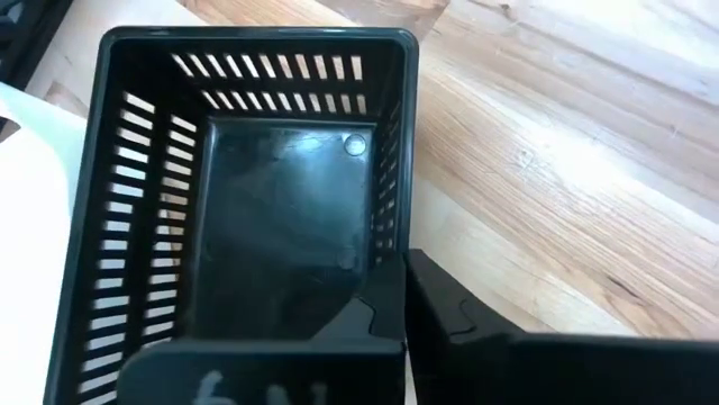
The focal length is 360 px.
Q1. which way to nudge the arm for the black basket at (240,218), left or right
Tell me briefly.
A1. Left, as far as I can tell.

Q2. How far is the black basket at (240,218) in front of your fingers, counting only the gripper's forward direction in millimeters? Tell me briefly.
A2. That'd be 66 mm.

